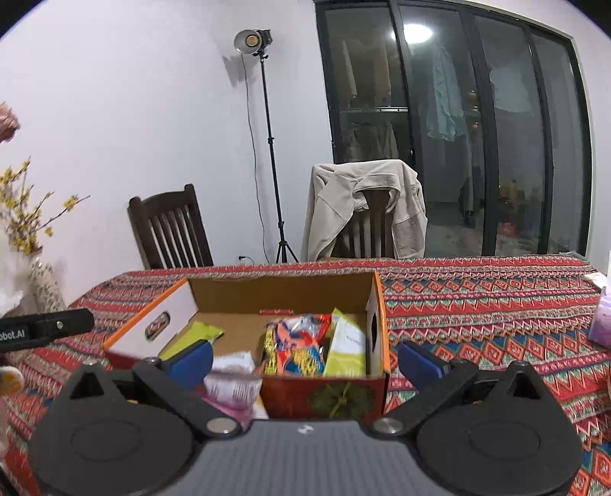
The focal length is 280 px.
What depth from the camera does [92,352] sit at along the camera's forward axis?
0.377 m

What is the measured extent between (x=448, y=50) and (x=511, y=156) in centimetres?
99.9

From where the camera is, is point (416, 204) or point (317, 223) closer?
point (416, 204)

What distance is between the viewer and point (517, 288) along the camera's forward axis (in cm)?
43.1

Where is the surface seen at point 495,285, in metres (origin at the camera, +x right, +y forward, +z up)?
(0.359, 0.453, -0.020)

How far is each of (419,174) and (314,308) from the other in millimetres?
1713

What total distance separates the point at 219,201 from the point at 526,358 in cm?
144.4

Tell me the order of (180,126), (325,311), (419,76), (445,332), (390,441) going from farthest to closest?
(419,76)
(180,126)
(325,311)
(445,332)
(390,441)

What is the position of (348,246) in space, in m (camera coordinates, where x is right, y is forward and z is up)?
(0.195, 1.320, 0.136)

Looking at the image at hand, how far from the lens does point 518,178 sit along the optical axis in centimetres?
161.7

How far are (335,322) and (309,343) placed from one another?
0.050 m

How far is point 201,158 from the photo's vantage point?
4.057 ft

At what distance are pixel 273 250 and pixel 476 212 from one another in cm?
160.9

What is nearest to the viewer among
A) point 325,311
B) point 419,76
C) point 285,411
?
point 285,411

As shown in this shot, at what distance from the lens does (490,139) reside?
1.530m

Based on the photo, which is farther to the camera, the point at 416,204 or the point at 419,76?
the point at 419,76

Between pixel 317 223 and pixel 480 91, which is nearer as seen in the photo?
pixel 317 223

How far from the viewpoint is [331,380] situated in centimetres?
21.6

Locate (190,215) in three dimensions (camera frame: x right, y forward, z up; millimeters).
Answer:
(-506, 1148, 262)

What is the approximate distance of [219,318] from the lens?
0.464 meters

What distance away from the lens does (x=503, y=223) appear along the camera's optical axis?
1795 mm

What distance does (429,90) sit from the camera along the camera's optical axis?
1763 millimetres

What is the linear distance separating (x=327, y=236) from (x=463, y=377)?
47.14 inches
